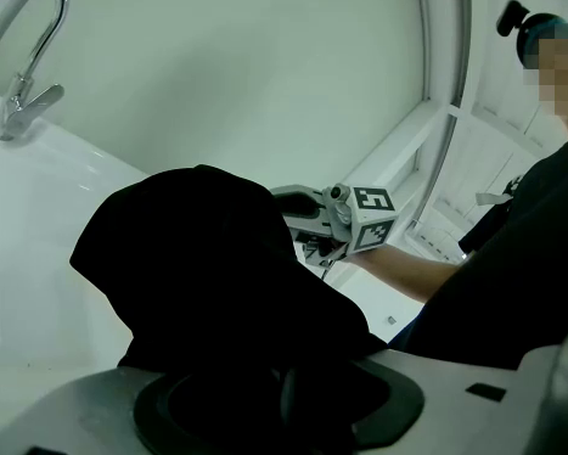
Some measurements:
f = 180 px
quick q: the spot at (x=401, y=194) farther from cam than the spot at (x=439, y=256)? -> no
Camera-to-spot at (x=141, y=129) range? -> 0.41 m
Guess how far the spot at (x=384, y=325) is from the lens. -> 2.60 m
What is the distance between the camera and the spot at (x=405, y=211)? -> 2.64 m
depth of the spot at (x=135, y=139) -> 0.41 m
Is the spot at (x=307, y=218) in excess of 0.2 m from the lens? -> yes
